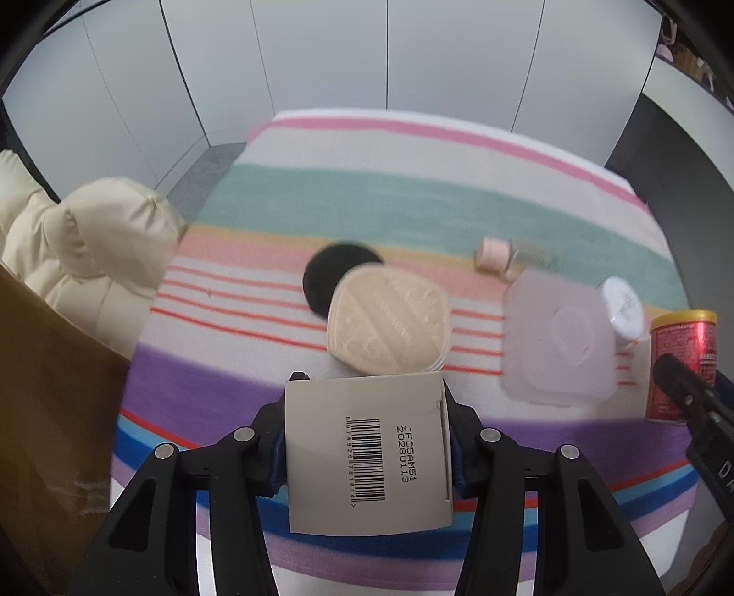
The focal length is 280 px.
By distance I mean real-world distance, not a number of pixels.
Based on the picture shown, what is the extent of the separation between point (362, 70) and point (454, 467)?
1077mm

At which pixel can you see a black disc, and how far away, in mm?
(330, 271), 176 mm

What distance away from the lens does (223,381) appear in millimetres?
155

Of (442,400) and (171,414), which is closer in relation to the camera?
(442,400)

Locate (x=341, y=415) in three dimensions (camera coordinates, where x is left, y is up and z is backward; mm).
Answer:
(7, -31, -80)

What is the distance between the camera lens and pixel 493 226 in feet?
0.668

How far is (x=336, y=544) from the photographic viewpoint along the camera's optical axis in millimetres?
115

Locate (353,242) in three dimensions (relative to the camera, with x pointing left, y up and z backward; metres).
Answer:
(0.008, 0.049, -0.196)

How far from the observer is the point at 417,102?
2.579 ft

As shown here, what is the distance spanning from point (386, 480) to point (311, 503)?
23 mm

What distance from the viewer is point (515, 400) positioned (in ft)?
0.482

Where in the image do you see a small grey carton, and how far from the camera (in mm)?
(367, 453), 73 mm

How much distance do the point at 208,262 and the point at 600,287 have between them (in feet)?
1.037

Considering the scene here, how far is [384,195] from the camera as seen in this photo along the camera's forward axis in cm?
21.8

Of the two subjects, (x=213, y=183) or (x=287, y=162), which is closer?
(x=287, y=162)

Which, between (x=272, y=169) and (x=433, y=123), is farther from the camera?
(x=433, y=123)

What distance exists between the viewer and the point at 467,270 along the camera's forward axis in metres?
0.186

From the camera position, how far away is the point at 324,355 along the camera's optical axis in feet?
0.534

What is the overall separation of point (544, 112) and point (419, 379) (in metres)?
1.095
